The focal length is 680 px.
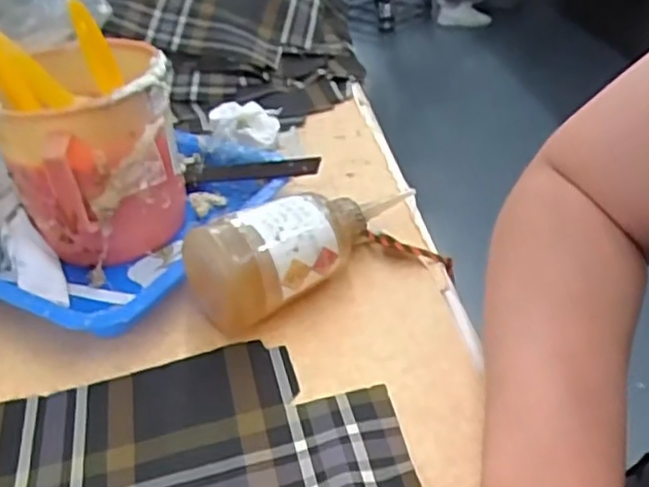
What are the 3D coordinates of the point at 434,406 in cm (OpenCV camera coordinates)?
(5.7, 8.4, 35.1)

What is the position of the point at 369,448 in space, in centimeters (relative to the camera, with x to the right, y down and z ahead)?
(2.2, 10.1, 33.5)

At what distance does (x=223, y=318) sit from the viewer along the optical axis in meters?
0.408

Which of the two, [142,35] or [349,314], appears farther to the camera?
[142,35]

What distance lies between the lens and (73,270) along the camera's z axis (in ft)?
1.559

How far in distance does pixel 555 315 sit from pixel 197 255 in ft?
0.679

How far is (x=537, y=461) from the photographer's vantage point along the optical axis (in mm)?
261

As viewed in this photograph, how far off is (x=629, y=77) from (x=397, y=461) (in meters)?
0.216

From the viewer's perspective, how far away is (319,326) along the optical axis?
414 millimetres

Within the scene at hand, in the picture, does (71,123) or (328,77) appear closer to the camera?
(71,123)

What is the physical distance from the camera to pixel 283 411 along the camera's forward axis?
1.186 ft

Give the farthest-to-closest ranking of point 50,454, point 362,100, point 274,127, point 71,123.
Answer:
1. point 362,100
2. point 274,127
3. point 71,123
4. point 50,454

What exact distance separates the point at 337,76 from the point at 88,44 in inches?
13.89

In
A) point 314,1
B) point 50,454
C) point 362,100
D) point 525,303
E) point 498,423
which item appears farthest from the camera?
point 314,1

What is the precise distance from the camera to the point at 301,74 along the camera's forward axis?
0.714 meters

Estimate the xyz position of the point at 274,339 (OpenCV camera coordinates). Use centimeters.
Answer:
(-2.9, 5.7, 40.5)

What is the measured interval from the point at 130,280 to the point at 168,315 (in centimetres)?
5.4

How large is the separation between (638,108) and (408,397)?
0.603 feet

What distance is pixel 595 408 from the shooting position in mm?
271

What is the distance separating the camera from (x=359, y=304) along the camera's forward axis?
1.405 feet

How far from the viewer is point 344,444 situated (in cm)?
33.6

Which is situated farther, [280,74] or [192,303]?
[280,74]

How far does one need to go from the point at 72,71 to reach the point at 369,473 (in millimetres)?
370
